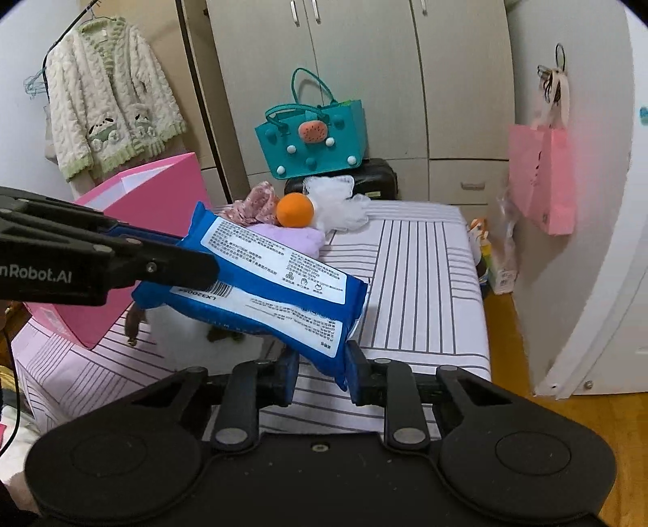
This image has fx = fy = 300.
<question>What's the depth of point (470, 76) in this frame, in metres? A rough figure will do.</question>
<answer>Roughly 0.76 m</answer>
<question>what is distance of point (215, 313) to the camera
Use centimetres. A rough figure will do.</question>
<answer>Roughly 13 cm</answer>
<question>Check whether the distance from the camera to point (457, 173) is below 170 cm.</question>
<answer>Yep</answer>
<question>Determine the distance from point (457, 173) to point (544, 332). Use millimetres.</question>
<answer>Roughly 649 mm</answer>
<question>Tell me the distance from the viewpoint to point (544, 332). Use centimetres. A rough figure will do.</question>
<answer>Roughly 72 cm</answer>
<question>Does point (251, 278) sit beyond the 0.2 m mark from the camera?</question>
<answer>Nope</answer>
